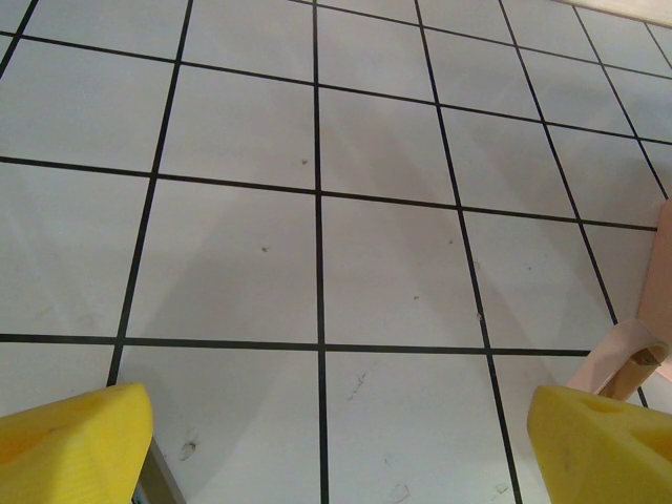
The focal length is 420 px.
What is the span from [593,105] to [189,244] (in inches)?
15.06

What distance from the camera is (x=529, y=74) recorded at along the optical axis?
38.5 cm

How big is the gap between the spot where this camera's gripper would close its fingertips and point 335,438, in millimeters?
121

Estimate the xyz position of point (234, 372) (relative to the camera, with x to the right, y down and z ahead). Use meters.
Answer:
(-0.049, 0.058, 0.205)

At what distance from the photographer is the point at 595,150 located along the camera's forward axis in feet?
1.160

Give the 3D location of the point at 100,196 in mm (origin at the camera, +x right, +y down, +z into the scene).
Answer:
(-131, -32, 232)

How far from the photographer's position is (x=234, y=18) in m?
0.326

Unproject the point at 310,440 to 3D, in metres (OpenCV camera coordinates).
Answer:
(-0.011, 0.089, 0.199)

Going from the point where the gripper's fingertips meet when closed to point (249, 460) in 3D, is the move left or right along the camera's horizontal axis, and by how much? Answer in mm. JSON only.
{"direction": "left", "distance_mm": 40}

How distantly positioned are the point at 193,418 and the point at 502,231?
225 millimetres

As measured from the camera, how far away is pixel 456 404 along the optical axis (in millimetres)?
223

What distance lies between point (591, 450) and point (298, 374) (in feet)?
0.510

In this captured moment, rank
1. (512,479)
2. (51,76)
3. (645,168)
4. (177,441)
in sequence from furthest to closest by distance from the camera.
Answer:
(645,168) > (51,76) > (512,479) > (177,441)

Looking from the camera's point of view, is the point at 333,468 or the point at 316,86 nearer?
the point at 333,468

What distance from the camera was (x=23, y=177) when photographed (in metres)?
0.227

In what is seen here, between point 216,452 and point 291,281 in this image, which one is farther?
point 291,281

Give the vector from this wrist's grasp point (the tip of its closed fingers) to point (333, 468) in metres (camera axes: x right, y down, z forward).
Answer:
(-0.002, 0.067, 0.101)

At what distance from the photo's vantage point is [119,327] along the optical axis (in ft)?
0.664

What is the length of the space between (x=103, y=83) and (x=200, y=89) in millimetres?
60

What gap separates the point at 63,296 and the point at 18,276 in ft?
0.080

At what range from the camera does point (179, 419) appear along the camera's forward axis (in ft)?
0.623

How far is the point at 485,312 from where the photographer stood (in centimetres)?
25.4

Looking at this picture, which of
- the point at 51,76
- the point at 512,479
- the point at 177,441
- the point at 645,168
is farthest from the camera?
the point at 645,168

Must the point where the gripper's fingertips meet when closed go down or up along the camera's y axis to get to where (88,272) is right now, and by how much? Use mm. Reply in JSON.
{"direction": "up", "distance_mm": 25}

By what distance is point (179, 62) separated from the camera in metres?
0.292

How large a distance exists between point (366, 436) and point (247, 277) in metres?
0.103

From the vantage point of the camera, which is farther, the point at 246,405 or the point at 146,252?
the point at 146,252
